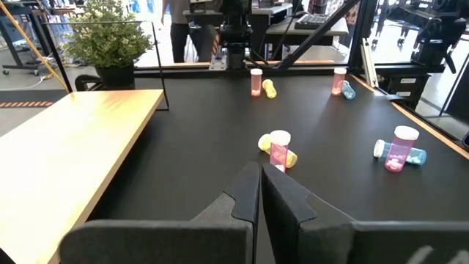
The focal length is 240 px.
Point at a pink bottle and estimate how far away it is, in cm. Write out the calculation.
Position in the image: (406, 134)
Edge pixels: (388, 170), (409, 127)
Apparent size = sqrt((409 - 388)^2 + (170 - 127)^2) = 48 px
True size ≈ 6.5 cm
Distance = focal length * true size / apparent size = 240 * 6.5 / 48 = 32.5 cm
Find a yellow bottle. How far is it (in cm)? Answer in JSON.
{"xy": [267, 84], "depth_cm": 58.0}
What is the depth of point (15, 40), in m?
3.430
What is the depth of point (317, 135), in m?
0.413
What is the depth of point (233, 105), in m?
0.514
